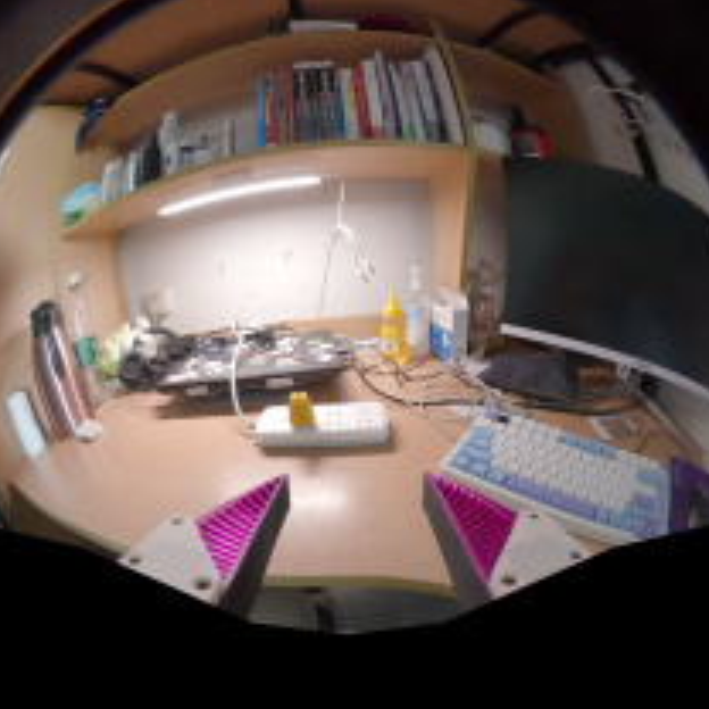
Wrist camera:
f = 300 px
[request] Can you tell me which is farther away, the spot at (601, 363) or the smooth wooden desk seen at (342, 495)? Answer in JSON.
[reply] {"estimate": "spot at (601, 363)"}
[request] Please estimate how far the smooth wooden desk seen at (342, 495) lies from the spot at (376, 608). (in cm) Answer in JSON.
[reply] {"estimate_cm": 88.7}
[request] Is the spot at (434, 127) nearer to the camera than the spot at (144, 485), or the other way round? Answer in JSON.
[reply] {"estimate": "spot at (144, 485)"}
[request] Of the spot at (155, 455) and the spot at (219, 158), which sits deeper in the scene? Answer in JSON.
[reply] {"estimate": "spot at (219, 158)"}
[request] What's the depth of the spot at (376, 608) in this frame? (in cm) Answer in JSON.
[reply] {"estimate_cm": 76.4}
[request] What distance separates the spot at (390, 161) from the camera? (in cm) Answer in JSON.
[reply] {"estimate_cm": 53.9}
